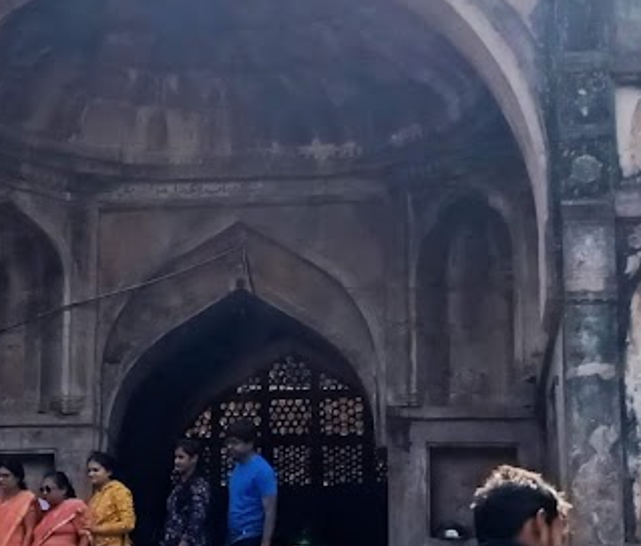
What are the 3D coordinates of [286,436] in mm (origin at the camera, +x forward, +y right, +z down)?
(17179, -267, 1274)

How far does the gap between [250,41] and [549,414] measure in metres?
3.58

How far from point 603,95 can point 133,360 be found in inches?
183

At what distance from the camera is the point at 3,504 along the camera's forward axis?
41.8 feet

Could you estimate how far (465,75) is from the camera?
15156mm

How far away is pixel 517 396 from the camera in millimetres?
15615

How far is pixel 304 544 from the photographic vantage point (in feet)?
55.5

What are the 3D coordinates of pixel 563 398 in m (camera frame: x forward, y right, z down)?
(12.90, 1.42, 0.73)

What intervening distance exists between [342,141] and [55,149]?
212cm

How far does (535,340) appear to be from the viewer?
15311 mm

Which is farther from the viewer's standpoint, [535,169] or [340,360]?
[340,360]

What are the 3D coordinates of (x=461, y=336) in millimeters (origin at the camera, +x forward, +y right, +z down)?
(15954, 1016, 456)

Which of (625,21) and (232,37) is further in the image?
(232,37)

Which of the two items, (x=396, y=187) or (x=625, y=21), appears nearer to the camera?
(x=625, y=21)

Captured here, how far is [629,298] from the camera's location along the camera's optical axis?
1291cm

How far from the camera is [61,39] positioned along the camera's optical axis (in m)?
15.6

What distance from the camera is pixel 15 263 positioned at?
1631 centimetres

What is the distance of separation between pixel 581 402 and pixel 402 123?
12.4 feet

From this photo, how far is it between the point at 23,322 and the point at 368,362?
2.57 metres

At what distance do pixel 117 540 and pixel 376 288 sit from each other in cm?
408

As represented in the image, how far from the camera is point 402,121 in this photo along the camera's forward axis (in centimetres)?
1595
